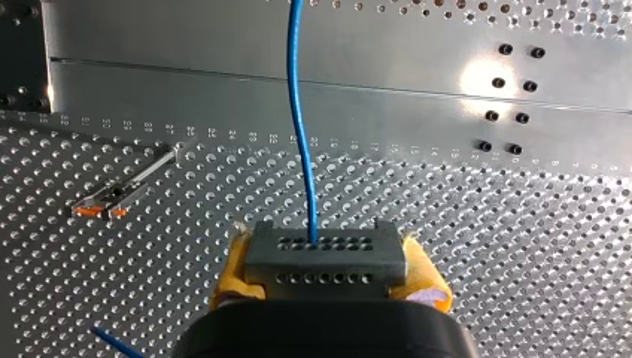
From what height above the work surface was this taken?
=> The camera is at 42.9cm.
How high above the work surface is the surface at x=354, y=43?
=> It's 0.0cm up.
